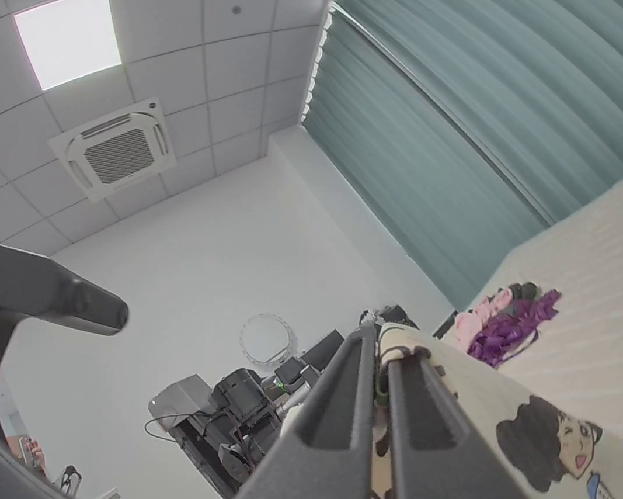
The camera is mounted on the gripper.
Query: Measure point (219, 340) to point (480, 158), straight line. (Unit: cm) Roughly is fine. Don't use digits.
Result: two hundred eighty-two centimetres
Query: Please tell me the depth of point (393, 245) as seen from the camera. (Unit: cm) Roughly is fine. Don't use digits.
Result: three hundred seventeen centimetres
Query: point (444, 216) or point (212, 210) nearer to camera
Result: point (444, 216)
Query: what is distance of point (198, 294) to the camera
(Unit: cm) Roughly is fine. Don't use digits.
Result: three hundred eleven centimetres
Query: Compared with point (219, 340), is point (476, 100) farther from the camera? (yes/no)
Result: no
